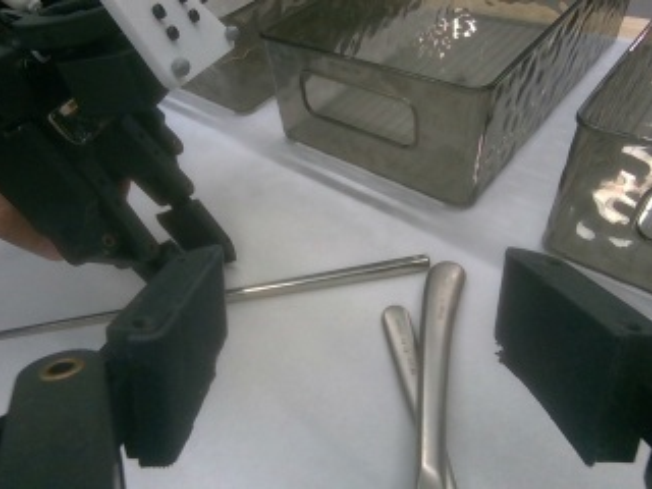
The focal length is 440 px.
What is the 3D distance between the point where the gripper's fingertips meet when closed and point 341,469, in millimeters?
101

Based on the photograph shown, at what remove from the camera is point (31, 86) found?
14.4 centimetres

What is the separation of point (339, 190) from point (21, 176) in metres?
0.17

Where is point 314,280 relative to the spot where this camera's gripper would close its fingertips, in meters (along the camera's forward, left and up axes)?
(0.123, 0.014, -0.012)

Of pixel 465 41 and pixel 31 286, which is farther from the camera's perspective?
pixel 465 41

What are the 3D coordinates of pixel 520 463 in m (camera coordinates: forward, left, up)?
(0.166, -0.073, -0.082)

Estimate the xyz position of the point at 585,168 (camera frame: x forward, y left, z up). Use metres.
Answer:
(0.187, -0.109, 0.032)

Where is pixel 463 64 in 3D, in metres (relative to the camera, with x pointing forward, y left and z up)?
(0.369, -0.115, 0.151)

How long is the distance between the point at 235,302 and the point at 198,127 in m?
0.18

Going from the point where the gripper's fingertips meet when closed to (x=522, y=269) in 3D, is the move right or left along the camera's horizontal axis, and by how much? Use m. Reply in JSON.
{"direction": "right", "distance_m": 0.033}

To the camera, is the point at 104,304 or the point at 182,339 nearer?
the point at 182,339

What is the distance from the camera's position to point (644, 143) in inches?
6.50

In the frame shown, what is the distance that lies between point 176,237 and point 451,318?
14.6cm

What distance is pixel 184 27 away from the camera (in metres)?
0.15

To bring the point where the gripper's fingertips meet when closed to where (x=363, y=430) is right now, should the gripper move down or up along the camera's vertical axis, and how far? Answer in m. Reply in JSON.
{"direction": "down", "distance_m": 0.070}

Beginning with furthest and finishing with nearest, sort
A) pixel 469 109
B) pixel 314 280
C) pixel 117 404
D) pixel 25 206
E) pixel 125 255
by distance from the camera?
pixel 314 280 → pixel 469 109 → pixel 125 255 → pixel 25 206 → pixel 117 404

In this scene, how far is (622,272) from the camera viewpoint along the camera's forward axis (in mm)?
207

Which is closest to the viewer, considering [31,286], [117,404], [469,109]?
[117,404]

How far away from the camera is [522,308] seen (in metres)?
0.09

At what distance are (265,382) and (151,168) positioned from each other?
0.12 metres

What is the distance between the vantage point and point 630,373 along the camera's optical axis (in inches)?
2.72

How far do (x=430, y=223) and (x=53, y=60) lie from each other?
0.19 meters

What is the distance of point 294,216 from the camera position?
271 millimetres

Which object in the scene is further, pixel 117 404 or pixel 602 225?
pixel 602 225

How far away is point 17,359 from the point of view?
0.22 m

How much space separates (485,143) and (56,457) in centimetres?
22.7

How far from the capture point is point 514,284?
95 millimetres
